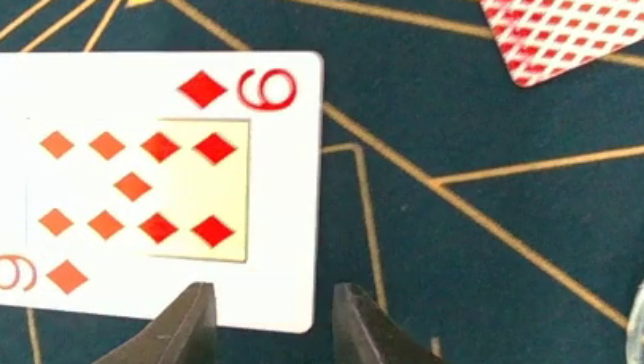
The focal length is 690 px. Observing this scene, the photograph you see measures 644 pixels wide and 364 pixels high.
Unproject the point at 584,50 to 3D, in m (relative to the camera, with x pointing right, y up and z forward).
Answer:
(0.053, 0.027, 0.141)

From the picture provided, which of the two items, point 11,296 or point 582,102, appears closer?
point 582,102

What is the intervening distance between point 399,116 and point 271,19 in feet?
0.120

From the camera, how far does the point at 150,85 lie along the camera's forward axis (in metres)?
0.161

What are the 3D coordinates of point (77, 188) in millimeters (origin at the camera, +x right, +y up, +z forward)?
(-60, -2, 165)

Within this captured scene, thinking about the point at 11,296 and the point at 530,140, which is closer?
the point at 530,140

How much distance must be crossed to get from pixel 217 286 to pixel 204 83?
4.7cm

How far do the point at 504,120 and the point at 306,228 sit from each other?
0.159 ft

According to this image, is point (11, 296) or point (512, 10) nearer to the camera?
point (512, 10)

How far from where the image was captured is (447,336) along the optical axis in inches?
5.82

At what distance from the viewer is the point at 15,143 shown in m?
0.168

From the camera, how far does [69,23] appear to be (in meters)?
0.165

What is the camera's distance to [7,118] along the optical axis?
0.168 metres

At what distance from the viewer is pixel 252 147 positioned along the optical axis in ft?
0.512

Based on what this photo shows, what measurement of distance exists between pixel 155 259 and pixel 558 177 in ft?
0.303

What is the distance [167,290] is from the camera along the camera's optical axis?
0.160 metres

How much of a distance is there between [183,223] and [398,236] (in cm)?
5.0

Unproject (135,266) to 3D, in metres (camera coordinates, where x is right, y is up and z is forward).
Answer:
(-0.045, -0.020, 0.162)

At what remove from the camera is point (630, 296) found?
141 millimetres

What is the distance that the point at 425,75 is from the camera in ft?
0.487

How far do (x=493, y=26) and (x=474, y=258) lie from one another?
4.9cm
